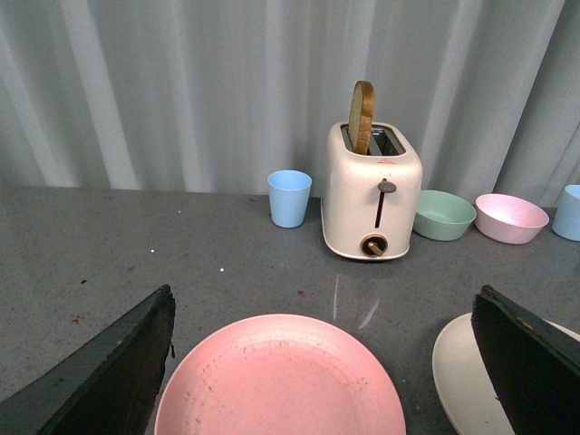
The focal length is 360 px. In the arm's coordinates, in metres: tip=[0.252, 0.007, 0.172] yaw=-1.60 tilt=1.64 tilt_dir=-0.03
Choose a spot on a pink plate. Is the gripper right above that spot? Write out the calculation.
Pink plate: pixel (282, 381)
Going straight down, the gripper lands: below the image
Offset right in the image ≈ -0.010 m
Offset up in the image ≈ 0.190 m
Image right, in the arm's axes = (cos(yaw), sin(yaw)) = (cos(-1.60), sin(-1.60)) = (-0.029, -1.000)
Image up, in the arm's axes = (-sin(yaw), cos(yaw)) = (1.000, -0.029)
Move = offset right × image right + offset up × image up = -0.010 × (-0.029, -1.000) + 0.190 × (1.000, -0.029) = (0.190, 0.004) m
Target = tip + move = (0.252, 0.007) + (0.190, 0.004) = (0.442, 0.011) m
Length of the move = √(0.190² + 0.004²) = 0.190 m
Lined up (within 0.02 m)? 0.190 ≥ 0.02, so no
